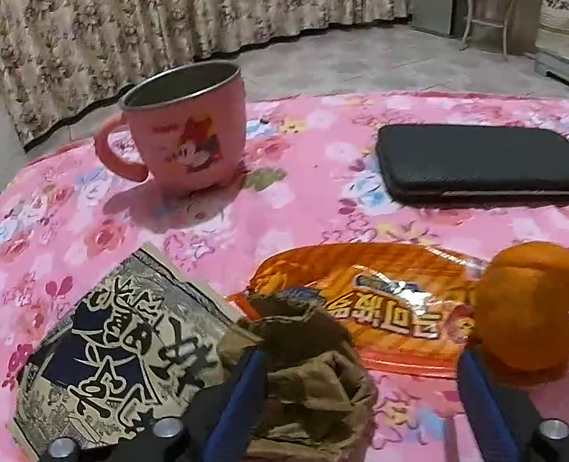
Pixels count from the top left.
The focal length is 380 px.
Which is farther from the spot the photo was taken from, the point seen at <535, 312> or the orange snack wrapper seen at <377, 314>?
Answer: The orange snack wrapper
Estimate depth: the pink mug seen at <187, 132>. (Unit: cm)
Answer: About 21.0 cm
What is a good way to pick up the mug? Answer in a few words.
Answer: Grip it by the handle.
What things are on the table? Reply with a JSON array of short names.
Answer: ["pink mug", "black flat object", "orange wrapper", "round orange object", "crumpled brown paper", "beige and dark blue printed packet"]
Is the crumpled brown paper wad seen at <306, 380> out past 5.3 cm from the camera?
Answer: Yes
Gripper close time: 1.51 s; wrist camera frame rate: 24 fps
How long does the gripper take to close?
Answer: The gripper takes 1.51 s to close.
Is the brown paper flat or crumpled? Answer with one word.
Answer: Crumpled
